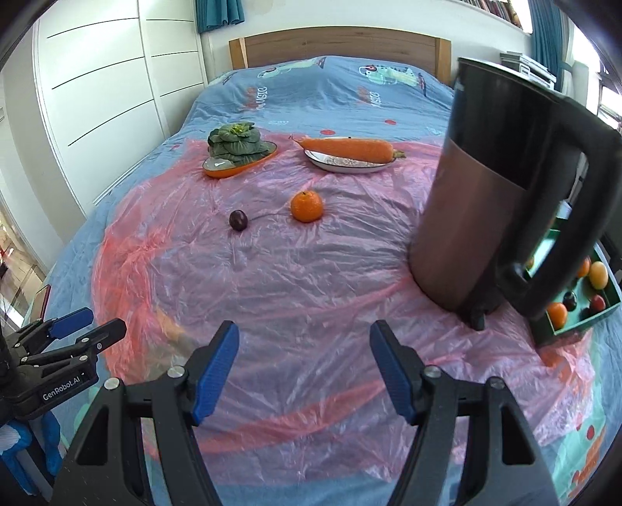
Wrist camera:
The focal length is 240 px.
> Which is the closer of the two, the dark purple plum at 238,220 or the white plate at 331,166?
the dark purple plum
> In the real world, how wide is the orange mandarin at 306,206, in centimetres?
4.6 centimetres
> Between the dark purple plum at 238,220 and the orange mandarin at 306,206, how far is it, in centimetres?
9.4 centimetres
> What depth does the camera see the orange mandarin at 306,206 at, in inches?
12.2 inches
